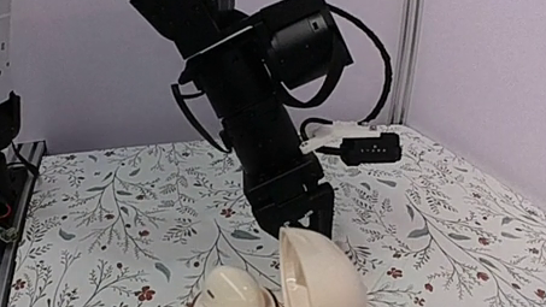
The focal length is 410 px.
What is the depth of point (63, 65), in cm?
63.5
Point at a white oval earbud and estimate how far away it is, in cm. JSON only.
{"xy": [233, 293], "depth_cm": 9.3}
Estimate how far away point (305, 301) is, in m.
0.077
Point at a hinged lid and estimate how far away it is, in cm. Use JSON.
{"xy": [323, 289], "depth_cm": 7.5}
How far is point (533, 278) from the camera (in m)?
0.368
